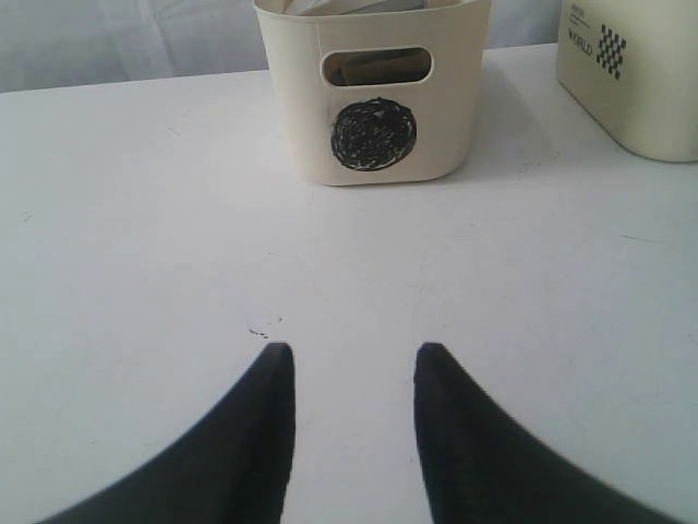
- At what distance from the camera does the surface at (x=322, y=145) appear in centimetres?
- 39.0 cm.
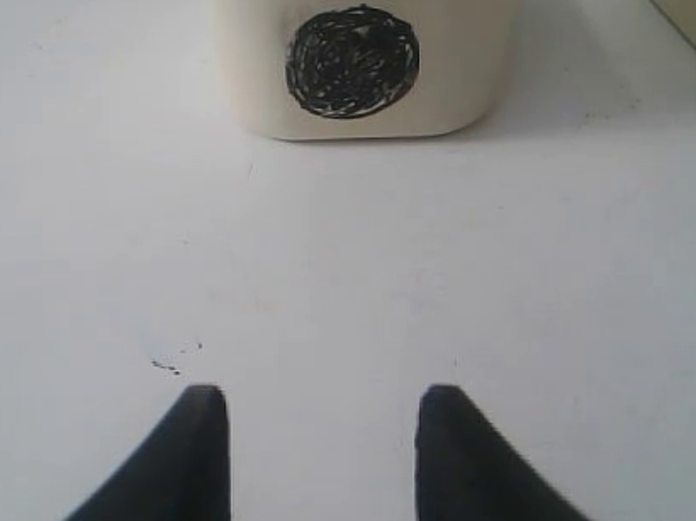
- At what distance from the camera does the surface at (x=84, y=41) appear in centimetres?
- 53.9 cm.
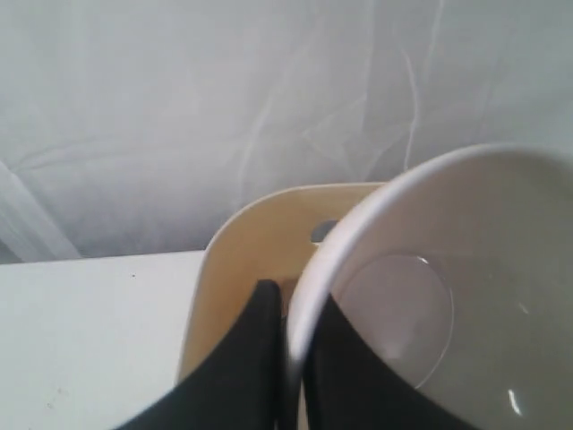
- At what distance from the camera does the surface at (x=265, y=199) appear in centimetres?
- 22.1 cm.
